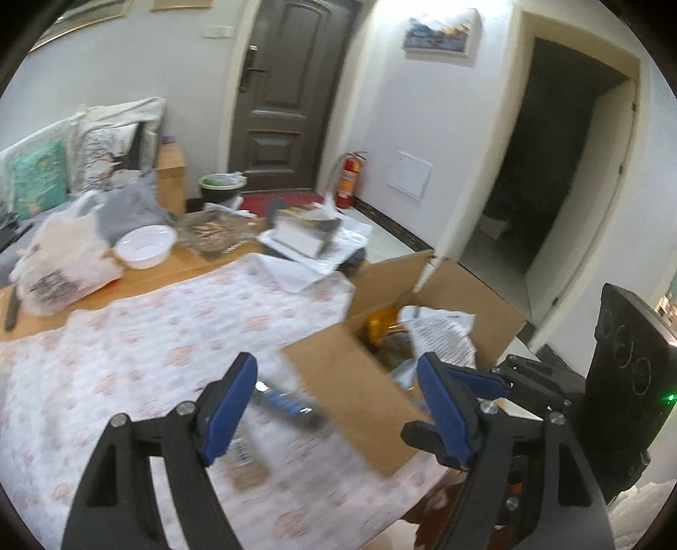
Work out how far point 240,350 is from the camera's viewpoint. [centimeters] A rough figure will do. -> Approx. 35cm.
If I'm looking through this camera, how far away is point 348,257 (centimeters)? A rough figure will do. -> Approx. 55cm.
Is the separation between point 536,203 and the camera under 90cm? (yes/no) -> No.
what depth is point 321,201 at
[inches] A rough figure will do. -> Approx. 85in.
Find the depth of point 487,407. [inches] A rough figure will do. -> Approx. 3in.
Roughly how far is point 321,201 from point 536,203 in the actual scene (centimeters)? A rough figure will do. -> Approx. 229cm.
